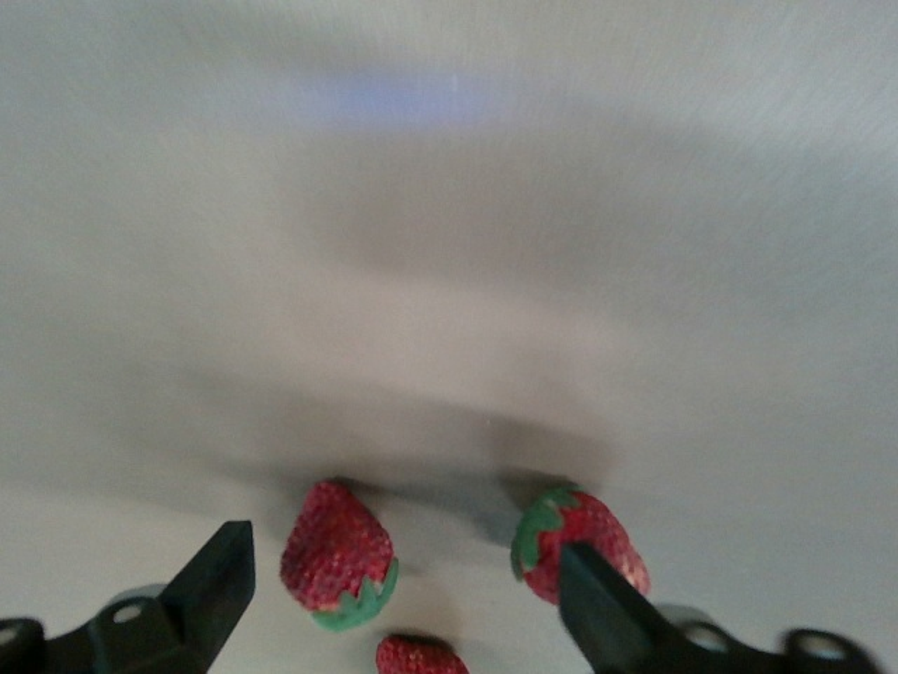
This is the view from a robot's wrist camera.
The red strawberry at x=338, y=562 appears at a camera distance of 13.9 cm.
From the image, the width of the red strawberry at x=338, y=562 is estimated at 3.2 cm.
